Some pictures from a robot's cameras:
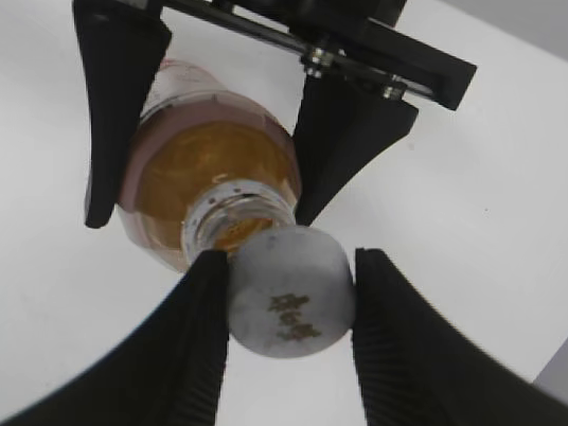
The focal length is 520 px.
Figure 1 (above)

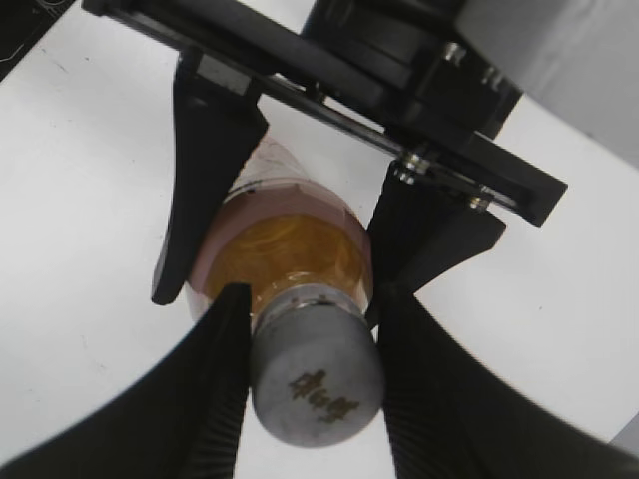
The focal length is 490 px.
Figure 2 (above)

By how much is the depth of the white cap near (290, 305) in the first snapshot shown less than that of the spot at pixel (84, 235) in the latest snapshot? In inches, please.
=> 7.5 inches
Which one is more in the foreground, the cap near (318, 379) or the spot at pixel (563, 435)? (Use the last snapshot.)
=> The spot at pixel (563, 435)
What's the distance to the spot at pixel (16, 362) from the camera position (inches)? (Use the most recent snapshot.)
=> 12.4 inches
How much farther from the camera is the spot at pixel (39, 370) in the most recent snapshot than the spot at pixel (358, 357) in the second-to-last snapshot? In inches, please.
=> 8.1 inches
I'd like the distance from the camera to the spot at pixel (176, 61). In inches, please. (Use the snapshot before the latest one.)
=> 12.2 inches
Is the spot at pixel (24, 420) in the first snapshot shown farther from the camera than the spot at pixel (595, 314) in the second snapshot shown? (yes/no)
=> No
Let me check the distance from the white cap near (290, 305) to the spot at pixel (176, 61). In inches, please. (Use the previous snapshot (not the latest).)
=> 9.3 inches
